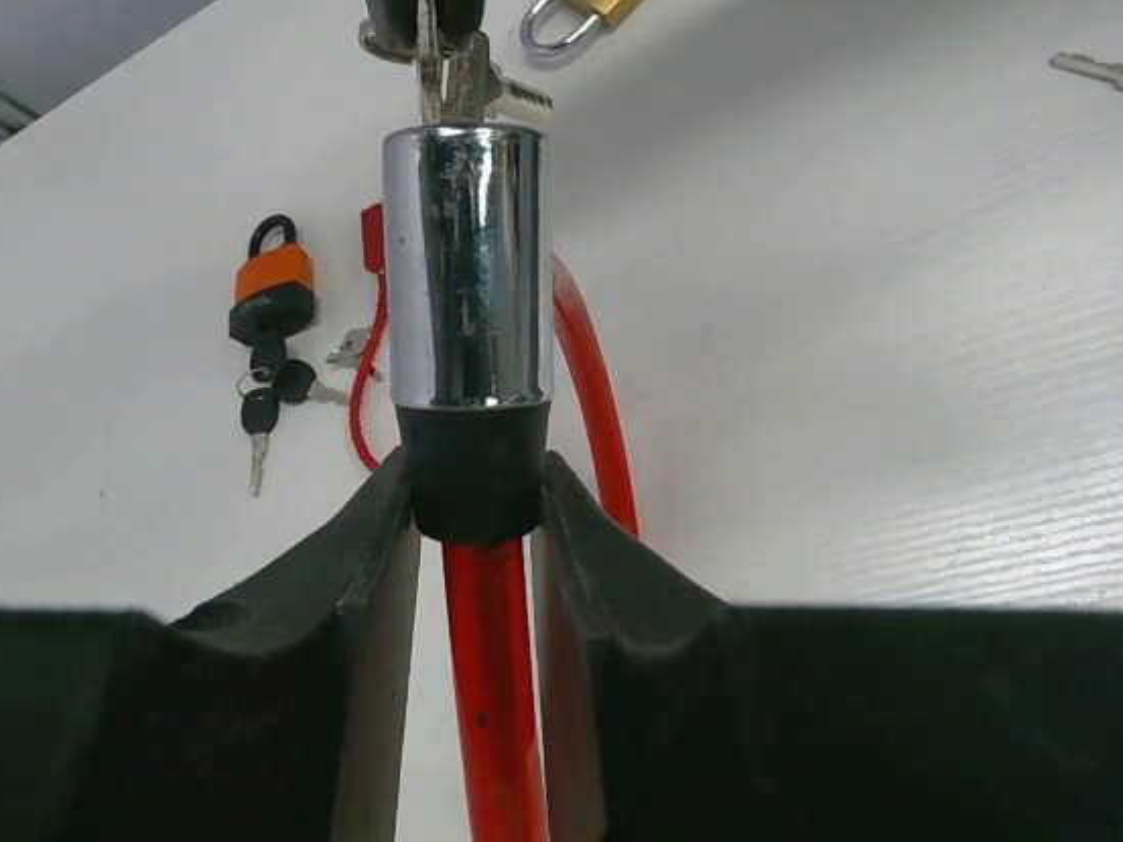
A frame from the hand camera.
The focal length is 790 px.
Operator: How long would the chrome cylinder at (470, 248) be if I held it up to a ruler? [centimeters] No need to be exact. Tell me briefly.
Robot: At its longest, the chrome cylinder at (470, 248) measures roughly 4 cm.
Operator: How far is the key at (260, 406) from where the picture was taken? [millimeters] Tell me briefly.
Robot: The key at (260, 406) appears at a camera distance of 398 mm.
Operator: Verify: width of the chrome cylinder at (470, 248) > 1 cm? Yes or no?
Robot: Yes
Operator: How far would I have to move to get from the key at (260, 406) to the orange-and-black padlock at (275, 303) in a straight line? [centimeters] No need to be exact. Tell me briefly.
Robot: Going straight from the key at (260, 406) to the orange-and-black padlock at (275, 303) covers 5 cm.
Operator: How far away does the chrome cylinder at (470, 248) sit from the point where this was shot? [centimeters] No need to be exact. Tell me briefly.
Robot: From where the picture was taken, the chrome cylinder at (470, 248) is about 11 cm away.
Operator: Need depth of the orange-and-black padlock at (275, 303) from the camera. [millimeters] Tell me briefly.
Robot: Relative to the camera, the orange-and-black padlock at (275, 303) sits at a depth of 392 mm.
